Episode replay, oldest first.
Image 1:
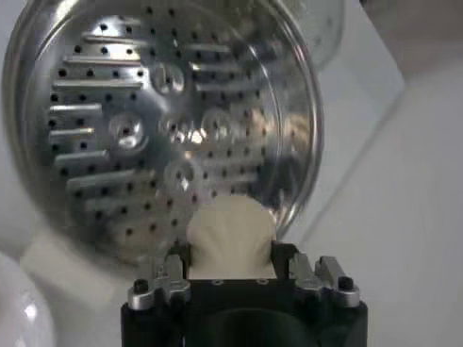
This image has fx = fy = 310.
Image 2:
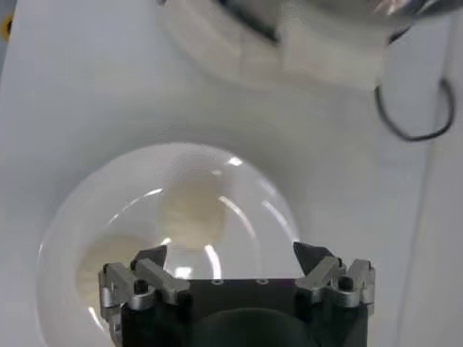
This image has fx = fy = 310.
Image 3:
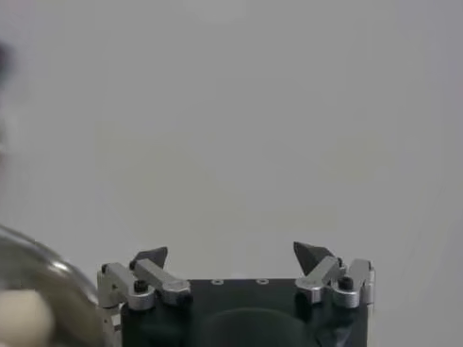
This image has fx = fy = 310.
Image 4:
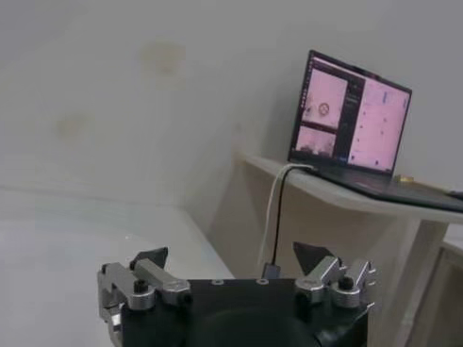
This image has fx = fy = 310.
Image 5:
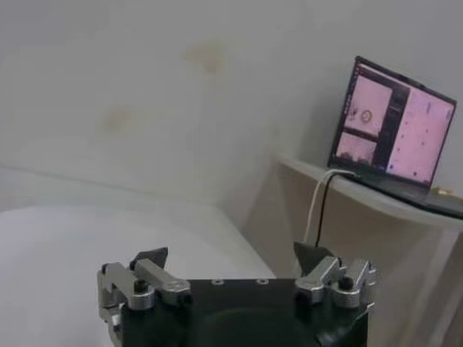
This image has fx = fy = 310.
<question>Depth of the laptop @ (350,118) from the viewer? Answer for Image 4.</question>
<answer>About 0.823 m</answer>
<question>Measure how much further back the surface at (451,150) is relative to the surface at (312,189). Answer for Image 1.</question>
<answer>About 0.216 m</answer>
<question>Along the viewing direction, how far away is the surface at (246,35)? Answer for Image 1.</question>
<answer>About 0.368 m</answer>
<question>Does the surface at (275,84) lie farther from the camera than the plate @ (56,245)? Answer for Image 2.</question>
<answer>Yep</answer>
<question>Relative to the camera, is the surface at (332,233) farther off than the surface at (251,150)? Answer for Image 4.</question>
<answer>Yep</answer>
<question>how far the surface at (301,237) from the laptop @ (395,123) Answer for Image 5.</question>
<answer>About 0.391 m</answer>
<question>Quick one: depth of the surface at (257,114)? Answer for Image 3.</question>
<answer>About 0.650 m</answer>
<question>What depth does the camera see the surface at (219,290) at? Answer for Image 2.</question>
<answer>About 0.155 m</answer>
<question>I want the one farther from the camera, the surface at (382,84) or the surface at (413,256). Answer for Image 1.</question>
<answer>The surface at (382,84)</answer>
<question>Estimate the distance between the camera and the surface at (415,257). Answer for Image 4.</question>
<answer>About 0.874 m</answer>
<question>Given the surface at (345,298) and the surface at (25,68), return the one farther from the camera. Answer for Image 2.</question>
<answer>The surface at (25,68)</answer>
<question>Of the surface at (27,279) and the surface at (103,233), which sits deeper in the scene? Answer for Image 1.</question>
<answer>The surface at (27,279)</answer>
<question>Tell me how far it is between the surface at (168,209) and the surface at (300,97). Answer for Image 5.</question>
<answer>About 0.434 m</answer>
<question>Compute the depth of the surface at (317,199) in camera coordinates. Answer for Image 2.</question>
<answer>About 0.447 m</answer>
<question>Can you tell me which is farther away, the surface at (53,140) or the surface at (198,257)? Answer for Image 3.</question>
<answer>The surface at (53,140)</answer>
